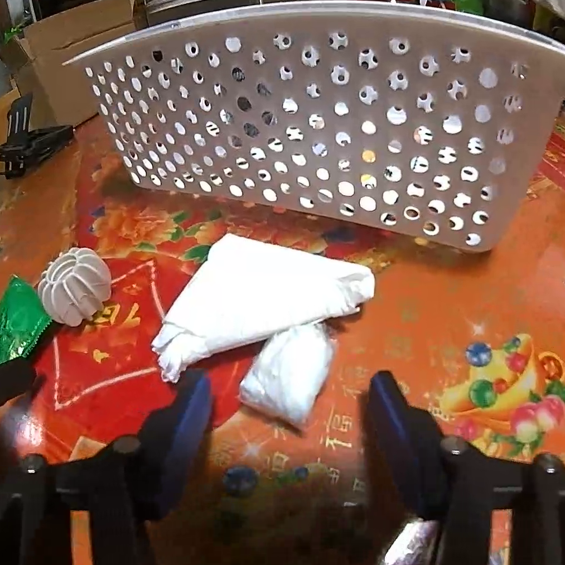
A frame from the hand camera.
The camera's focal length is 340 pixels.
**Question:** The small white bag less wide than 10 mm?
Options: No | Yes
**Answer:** No

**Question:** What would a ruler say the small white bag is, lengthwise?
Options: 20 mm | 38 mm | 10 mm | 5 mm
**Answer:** 38 mm

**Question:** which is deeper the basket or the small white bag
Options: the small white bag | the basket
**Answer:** the basket

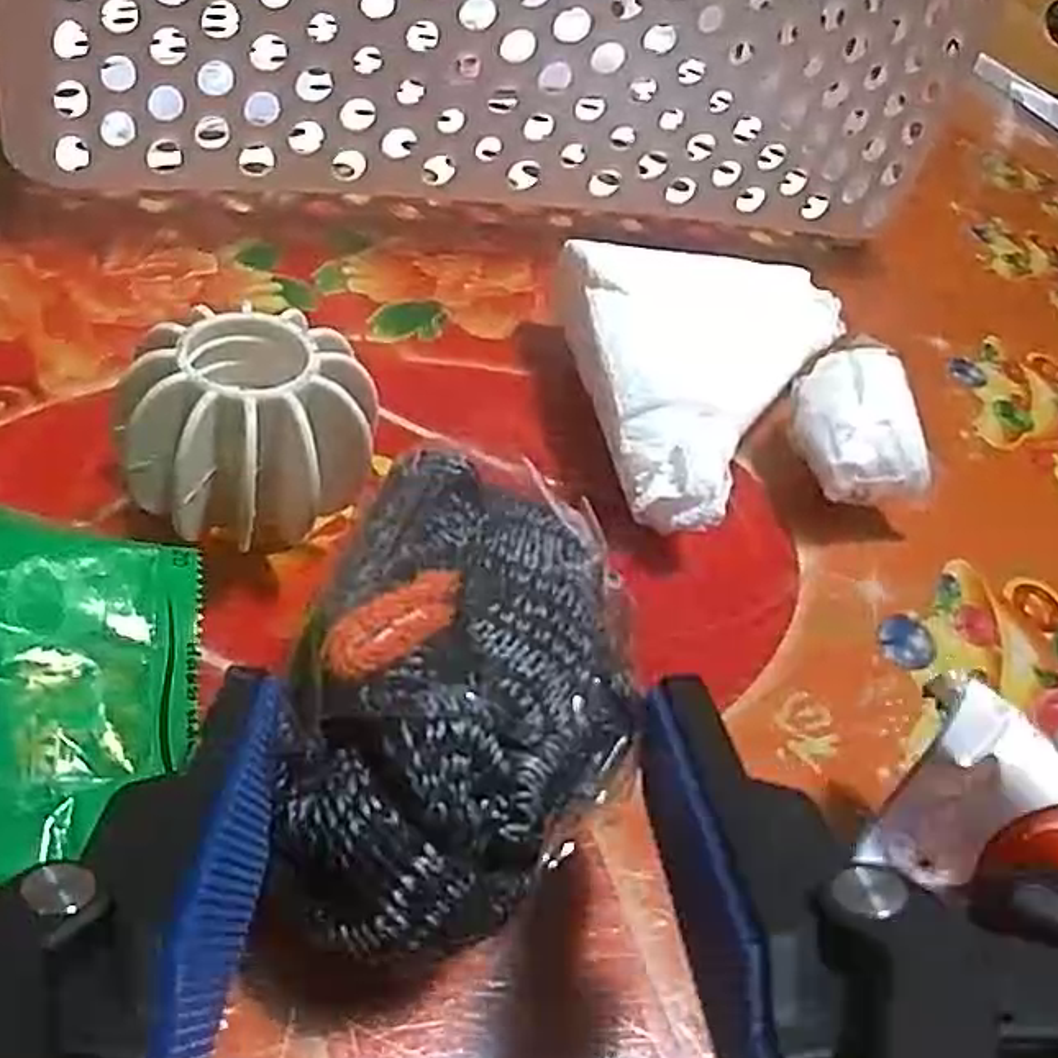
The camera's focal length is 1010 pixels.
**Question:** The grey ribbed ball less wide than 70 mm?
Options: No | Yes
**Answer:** Yes

